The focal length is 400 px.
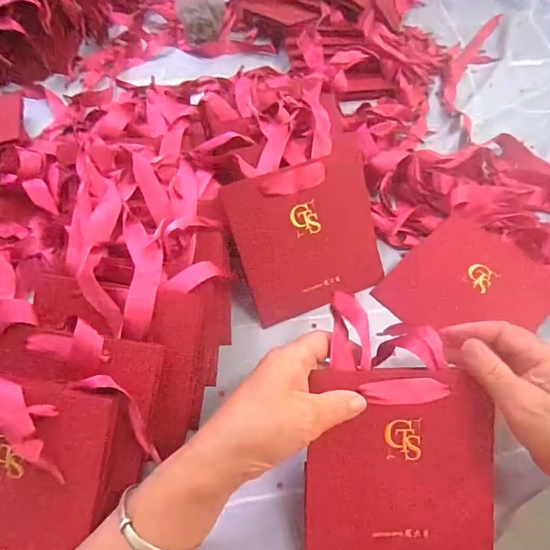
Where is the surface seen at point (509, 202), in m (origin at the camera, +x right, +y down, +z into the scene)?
(0.279, -0.085, 0.469)

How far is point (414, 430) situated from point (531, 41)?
782mm

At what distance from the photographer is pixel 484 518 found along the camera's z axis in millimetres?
279

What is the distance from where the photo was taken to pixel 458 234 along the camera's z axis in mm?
435

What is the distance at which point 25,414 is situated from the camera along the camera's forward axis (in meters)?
0.279

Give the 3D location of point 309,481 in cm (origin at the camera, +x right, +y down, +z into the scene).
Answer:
(2.5, 14.8, 27.8)

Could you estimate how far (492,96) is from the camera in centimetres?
62.4

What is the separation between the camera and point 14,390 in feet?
0.933

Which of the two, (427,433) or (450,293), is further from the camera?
(450,293)

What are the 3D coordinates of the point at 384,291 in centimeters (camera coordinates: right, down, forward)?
(11.4, 1.9, 41.1)

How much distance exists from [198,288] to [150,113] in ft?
0.918

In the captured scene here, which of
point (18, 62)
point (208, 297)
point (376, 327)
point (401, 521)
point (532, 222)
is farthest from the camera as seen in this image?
point (18, 62)

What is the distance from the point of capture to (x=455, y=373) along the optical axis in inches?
11.12

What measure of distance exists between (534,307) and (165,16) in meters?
0.840

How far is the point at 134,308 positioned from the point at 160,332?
27 millimetres

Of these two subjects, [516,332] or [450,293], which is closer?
[516,332]

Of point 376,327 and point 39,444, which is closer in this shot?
point 39,444

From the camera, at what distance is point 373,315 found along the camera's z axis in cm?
39.8

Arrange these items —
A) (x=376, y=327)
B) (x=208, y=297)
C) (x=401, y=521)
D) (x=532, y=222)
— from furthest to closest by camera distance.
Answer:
(x=532, y=222), (x=376, y=327), (x=208, y=297), (x=401, y=521)

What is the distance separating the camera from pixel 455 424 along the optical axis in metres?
0.282

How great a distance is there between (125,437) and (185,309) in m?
0.104

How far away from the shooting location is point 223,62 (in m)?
0.718

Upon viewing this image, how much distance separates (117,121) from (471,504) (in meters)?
0.506
